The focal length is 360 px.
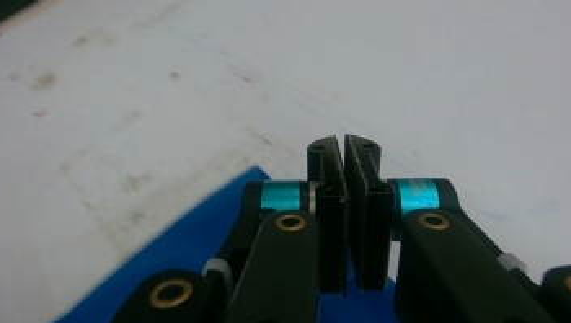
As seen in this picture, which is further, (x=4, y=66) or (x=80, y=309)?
(x=4, y=66)

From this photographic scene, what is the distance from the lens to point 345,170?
0.109 m

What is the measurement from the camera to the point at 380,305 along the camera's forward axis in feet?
0.537

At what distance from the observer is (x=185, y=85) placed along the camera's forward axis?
0.316 m

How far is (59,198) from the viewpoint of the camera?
272 mm

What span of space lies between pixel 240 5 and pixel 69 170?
8.97 inches

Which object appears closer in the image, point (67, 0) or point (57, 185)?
point (57, 185)

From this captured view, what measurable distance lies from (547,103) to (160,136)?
270 mm

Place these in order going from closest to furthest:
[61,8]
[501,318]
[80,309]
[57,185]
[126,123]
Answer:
[501,318], [80,309], [57,185], [126,123], [61,8]

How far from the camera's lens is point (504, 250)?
0.551 feet

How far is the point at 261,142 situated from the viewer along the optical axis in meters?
0.252

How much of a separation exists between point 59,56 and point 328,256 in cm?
43.7

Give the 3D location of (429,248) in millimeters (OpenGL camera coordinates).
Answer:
(26, -16, -63)

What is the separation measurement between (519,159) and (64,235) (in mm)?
294

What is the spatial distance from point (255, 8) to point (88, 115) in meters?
0.188

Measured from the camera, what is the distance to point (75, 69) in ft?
1.254

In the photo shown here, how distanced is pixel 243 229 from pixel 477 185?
160mm

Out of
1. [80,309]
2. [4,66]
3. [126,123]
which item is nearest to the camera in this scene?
[80,309]

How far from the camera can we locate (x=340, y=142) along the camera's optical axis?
23.4 centimetres

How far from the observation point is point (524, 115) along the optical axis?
8.26 inches

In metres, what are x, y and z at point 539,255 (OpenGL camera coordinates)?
(0.123, -0.045, -0.163)

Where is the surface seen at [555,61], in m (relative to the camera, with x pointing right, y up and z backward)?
(0.181, 0.067, -0.228)

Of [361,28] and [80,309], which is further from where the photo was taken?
[361,28]
